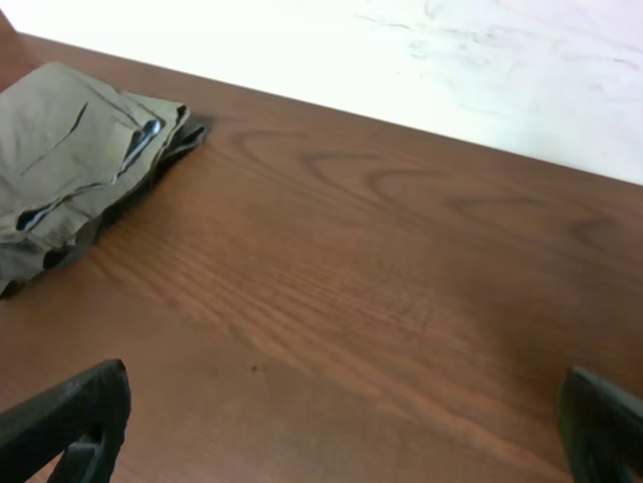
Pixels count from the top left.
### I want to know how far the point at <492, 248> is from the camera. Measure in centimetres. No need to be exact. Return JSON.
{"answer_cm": 46}

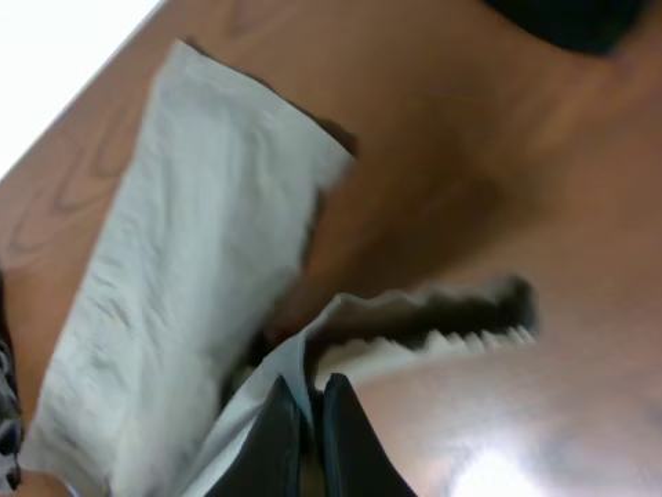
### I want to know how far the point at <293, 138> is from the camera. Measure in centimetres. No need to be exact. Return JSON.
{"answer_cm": 41}

